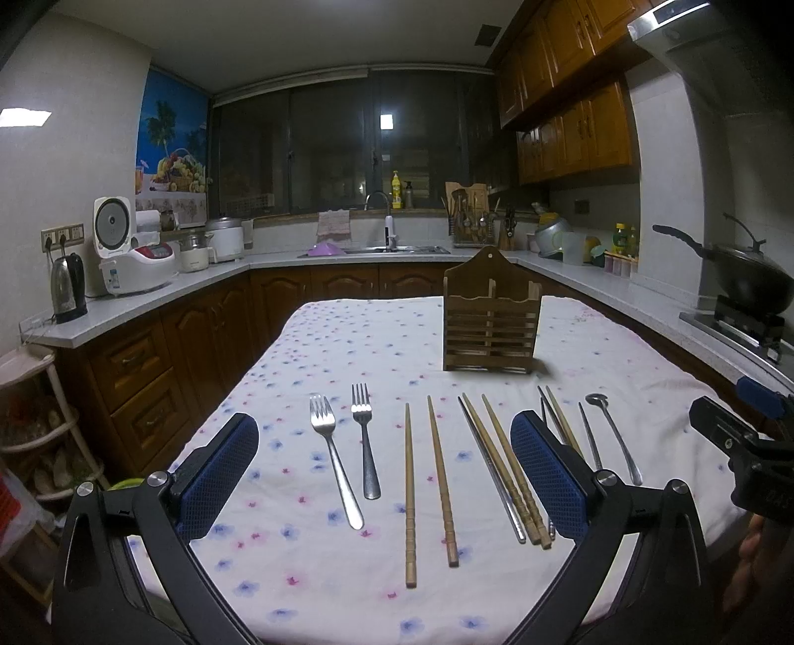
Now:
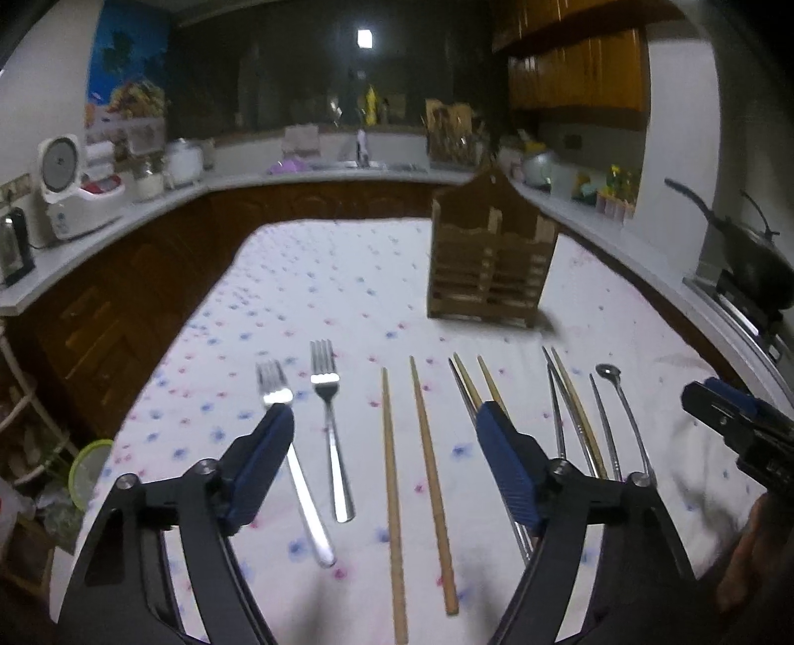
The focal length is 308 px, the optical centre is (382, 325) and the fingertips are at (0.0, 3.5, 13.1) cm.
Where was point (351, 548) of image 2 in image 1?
[375, 517]
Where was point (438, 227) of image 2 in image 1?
[447, 298]
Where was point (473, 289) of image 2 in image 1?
[480, 345]
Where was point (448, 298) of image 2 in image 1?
[459, 354]
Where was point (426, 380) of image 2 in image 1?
[439, 411]
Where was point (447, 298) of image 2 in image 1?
[458, 354]
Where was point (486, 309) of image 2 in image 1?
[490, 360]
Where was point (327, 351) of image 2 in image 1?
[363, 390]
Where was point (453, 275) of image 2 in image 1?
[463, 335]
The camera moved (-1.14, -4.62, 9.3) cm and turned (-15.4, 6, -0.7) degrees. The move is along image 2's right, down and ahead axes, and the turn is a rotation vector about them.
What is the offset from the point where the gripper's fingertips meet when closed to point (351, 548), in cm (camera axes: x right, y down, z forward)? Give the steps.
Match in image 1: (375, 517)
Lens distortion: too large to triangulate
Estimated depth ≈ 15.4 cm
Right of the camera ≈ -1.9 cm
Down from the camera ≈ 13.9 cm
From the fingertips = (right, down, depth) − fingertips = (-1.9, 13.9, 15.4) − (0.0, 3.5, 13.1) = (-1.9, 10.4, 2.3) cm
Between the fingers? no
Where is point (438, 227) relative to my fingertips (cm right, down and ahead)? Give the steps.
Match in image 1: (447, 298)
Lens distortion: too large to triangulate
Estimated depth ≈ 31.1 cm
Right of the camera ≈ 6.0 cm
Down from the camera ≈ -10.4 cm
From the fingertips = (right, down, depth) − fingertips = (6.0, -10.4, 31.1) − (0.0, 3.5, 13.1) = (6.0, -13.9, 18.0) cm
Between the fingers? no
